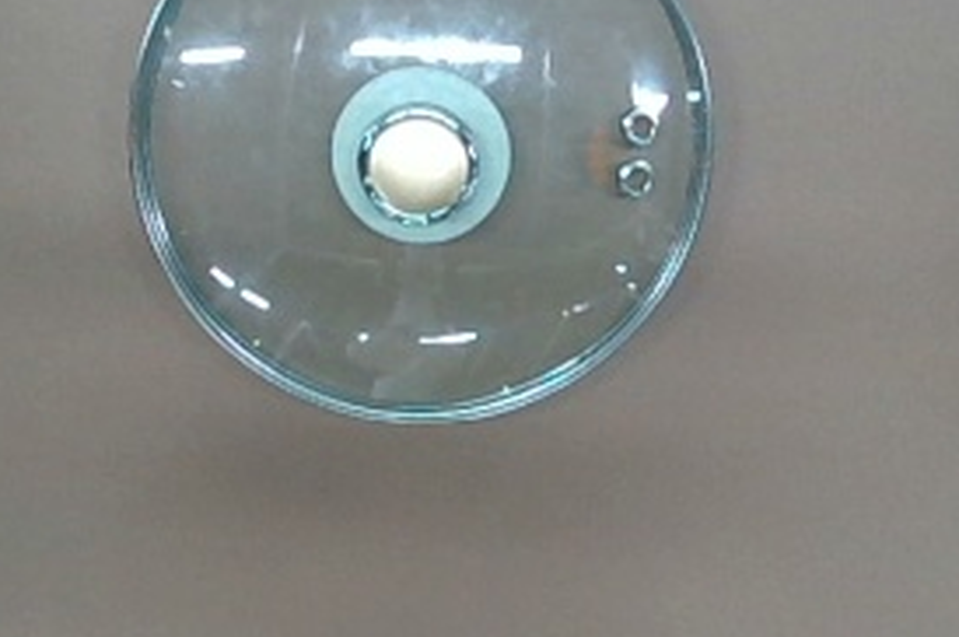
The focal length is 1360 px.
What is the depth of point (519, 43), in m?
0.553
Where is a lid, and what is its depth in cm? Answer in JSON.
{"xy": [425, 96], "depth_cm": 52.4}
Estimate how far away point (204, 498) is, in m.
0.599
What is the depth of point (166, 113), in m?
0.562
